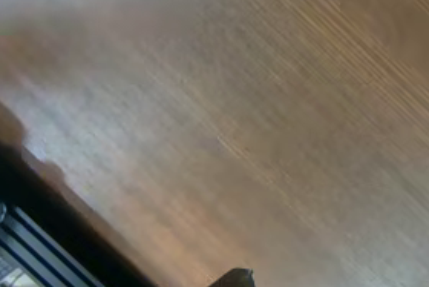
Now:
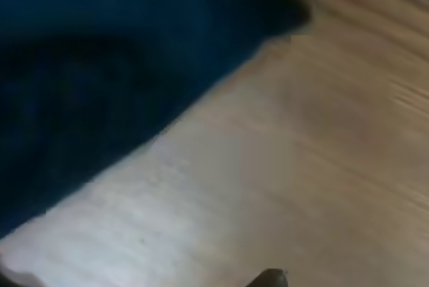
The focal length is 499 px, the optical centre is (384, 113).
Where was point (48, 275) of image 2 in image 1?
[80, 177]
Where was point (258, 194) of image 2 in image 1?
[387, 175]
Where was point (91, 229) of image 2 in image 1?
[161, 148]
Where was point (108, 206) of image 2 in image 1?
[195, 132]
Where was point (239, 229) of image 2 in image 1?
[345, 202]
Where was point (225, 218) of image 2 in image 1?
[334, 187]
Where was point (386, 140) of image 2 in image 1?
out of view
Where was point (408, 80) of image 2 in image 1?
out of view
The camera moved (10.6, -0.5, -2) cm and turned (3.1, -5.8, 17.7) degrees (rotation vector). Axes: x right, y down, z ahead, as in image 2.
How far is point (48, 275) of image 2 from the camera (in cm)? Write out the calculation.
Same point in image 1: (80, 177)
Lens distortion: too large to triangulate
Depth ≈ 36.8 cm
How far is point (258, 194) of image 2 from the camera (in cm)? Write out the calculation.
Same point in image 1: (387, 175)
Lens distortion: small
With the camera's turn undone = (387, 175) rotated by (-3.1, 5.8, -17.7) degrees = (460, 191)
Shift in x = 460 − 258 = 202 px
Pixels from centre = 460 − 384 = 76 px
Depth = (focal length × move right − pixels from centre × move ahead) / shift = (499 × 10.6 − 76 × (-2)) / 202 = (5289.4 − (-152)) / 202 = 5441.4 / 202 = 26.9 cm
